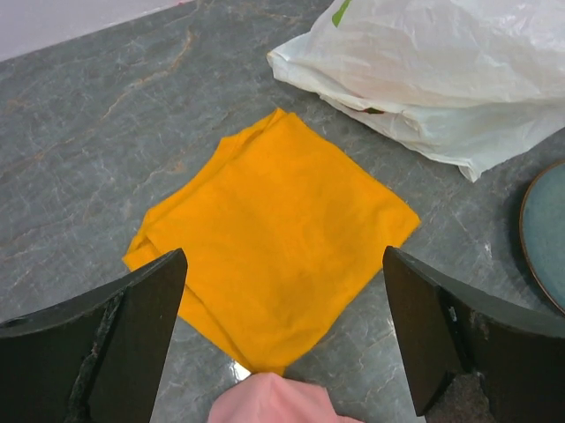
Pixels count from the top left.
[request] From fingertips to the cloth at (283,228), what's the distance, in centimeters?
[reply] Around 23.5 cm to the cloth at (283,228).
